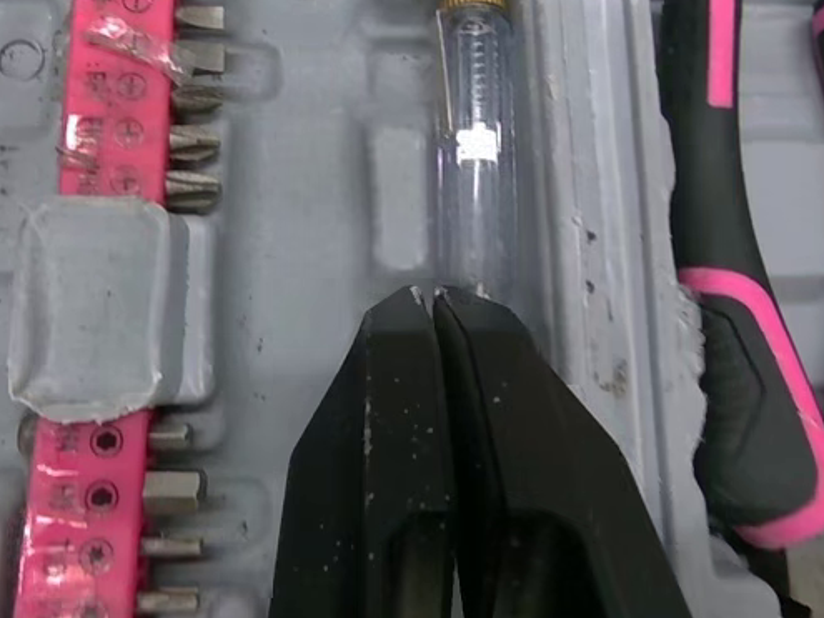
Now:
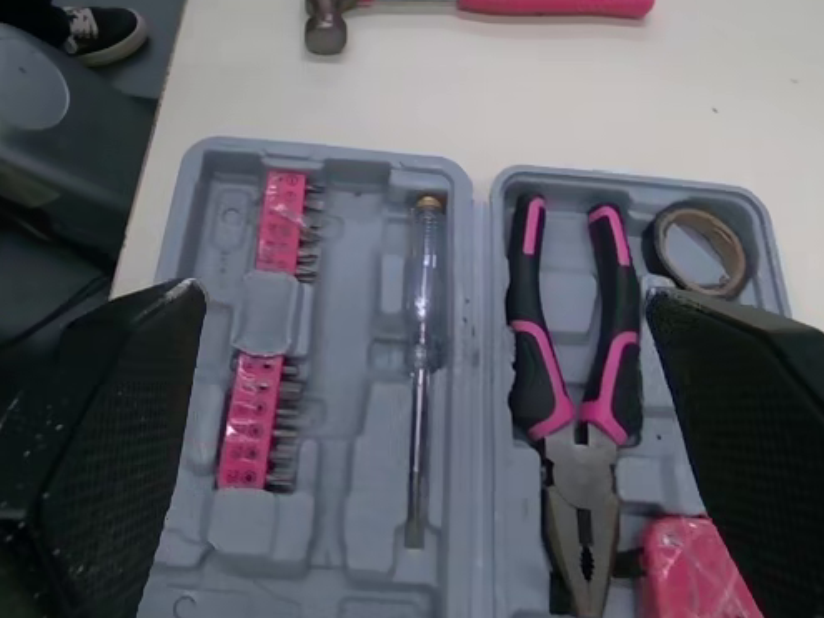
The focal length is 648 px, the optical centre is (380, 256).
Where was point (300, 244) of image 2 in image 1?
[173, 116]
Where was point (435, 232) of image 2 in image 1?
[494, 66]
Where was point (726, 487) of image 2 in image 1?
on the gripper
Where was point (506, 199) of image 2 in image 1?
out of view
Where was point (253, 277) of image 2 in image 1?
[55, 214]
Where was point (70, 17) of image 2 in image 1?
out of view
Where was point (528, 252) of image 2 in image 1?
[720, 101]
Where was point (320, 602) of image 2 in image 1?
out of view
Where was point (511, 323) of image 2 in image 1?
[688, 278]
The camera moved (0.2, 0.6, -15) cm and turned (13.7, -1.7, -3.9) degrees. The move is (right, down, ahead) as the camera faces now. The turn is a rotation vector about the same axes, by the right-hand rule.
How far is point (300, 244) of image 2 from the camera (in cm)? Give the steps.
In image 1: (173, 116)
Lens distortion: small
With the camera's turn undone = (173, 116) rotated by (-13.7, 1.7, 3.9) degrees = (203, 261)
Shift in x = 203 − 300 = -97 px
Pixels from centre = 203 − 380 = -177 px
Depth = (focal length × move right − pixels from centre × move ahead) / shift = (648 × 0.2 − (-177) × (-15)) / (-97) = (129.6 − 2655) / (-97) = -2525.4 / (-97) = 26.0 cm
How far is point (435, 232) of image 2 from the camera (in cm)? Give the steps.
In image 1: (494, 66)
Lens distortion: small
With the camera's turn undone = (494, 66) rotated by (-13.7, 1.7, 3.9) degrees = (516, 234)
Shift in x = 516 − 435 = 81 px
Pixels from centre = 516 − 380 = 136 px
Depth = (focal length × move right − pixels from centre × move ahead) / shift = (648 × 0.2 − 136 × (-15)) / 81 = (129.6 − (-2040)) / 81 = 2169.6 / 81 = 26.8 cm
